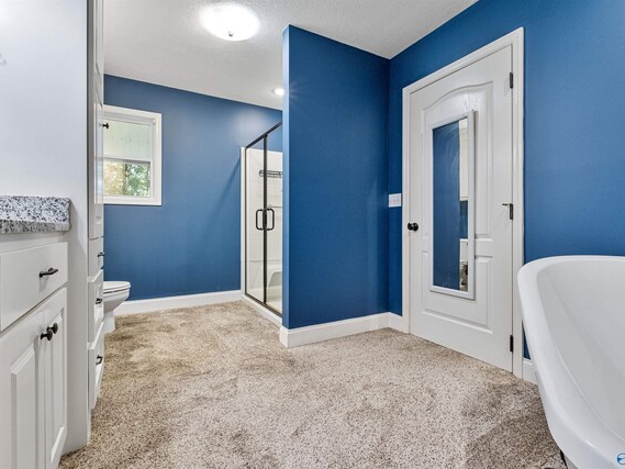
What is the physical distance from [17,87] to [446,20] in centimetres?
256

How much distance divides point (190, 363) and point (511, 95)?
2.58 metres

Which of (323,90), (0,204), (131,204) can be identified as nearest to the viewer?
(0,204)

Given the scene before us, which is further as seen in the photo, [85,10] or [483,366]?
[483,366]

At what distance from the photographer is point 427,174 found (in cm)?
248

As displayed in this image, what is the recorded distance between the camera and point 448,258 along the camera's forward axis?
2.33 m

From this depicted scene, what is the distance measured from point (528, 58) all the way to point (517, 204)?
84cm

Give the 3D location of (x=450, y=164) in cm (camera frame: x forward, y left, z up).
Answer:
(231, -100, 51)

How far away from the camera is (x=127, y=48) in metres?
2.69

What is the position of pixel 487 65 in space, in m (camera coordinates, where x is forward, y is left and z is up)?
(2.05, -1.13, 1.09)

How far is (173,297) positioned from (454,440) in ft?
9.69

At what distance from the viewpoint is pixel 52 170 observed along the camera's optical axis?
1.15 metres

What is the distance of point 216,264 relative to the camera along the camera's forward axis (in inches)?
144

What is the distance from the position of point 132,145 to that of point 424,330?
337cm

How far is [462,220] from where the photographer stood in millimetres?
2221

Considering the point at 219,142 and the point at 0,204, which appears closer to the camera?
the point at 0,204

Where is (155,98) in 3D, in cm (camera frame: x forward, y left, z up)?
(334, 167, 144)

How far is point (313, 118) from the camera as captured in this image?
96.6 inches

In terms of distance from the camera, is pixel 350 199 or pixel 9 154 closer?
pixel 9 154

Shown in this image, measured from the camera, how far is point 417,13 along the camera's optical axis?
7.35ft

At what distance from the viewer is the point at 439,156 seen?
240 cm

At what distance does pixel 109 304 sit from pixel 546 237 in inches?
112

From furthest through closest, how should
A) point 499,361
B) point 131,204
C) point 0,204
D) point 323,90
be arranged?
point 131,204 > point 323,90 > point 499,361 > point 0,204
